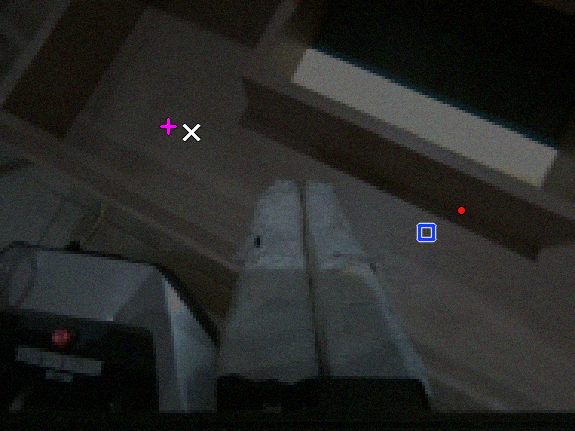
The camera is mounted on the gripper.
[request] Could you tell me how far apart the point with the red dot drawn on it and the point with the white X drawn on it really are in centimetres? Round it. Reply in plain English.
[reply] Looks like 37 centimetres.
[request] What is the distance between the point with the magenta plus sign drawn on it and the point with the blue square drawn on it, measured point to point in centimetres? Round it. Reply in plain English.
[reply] roughly 38 centimetres
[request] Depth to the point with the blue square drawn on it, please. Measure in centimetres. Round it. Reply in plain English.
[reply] Estimated at 51 centimetres.
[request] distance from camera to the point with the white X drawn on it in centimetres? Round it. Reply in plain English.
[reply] Roughly 54 centimetres.
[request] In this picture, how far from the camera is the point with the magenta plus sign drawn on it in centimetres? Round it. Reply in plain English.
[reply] Maybe 55 centimetres.
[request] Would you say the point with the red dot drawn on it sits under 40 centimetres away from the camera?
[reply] nope
